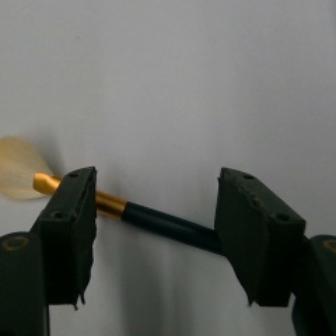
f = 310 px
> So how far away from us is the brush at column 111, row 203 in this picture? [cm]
roughly 10.8 centimetres
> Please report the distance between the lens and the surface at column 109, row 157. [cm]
roughly 11.5 centimetres
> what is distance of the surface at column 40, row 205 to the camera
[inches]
roughly 4.3 inches
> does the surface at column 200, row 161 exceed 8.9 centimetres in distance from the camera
yes
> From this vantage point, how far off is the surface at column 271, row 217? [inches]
roughly 2.7 inches
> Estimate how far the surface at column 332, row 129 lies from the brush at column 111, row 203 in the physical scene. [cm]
roughly 8.8 centimetres
